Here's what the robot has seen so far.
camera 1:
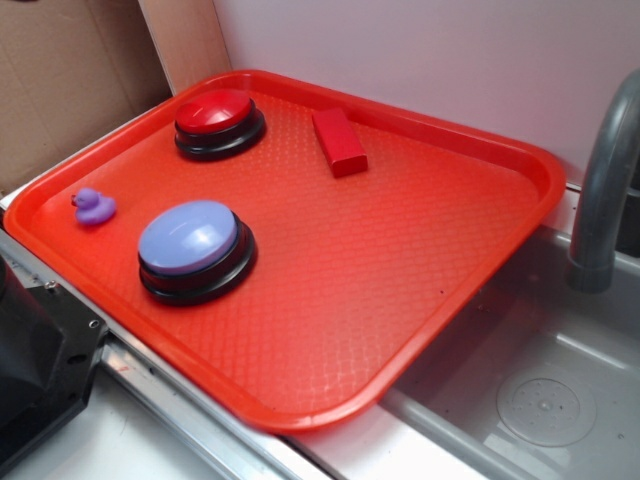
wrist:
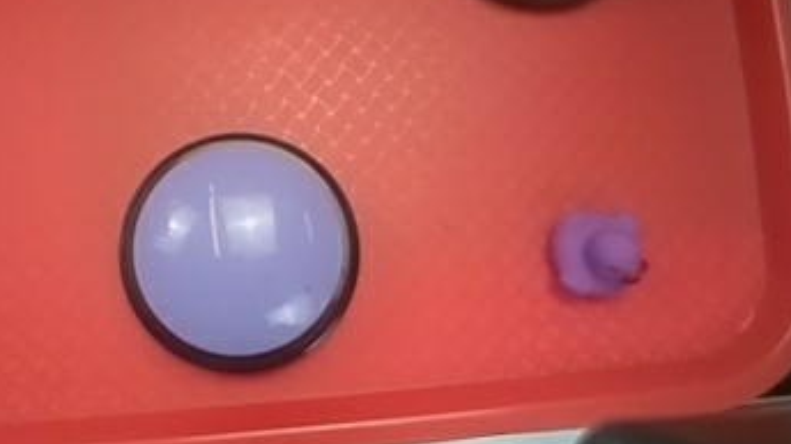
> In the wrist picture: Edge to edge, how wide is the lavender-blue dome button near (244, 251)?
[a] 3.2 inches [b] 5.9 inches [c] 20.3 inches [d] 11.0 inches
a
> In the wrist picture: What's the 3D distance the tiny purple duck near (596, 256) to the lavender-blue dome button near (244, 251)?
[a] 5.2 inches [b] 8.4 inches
a
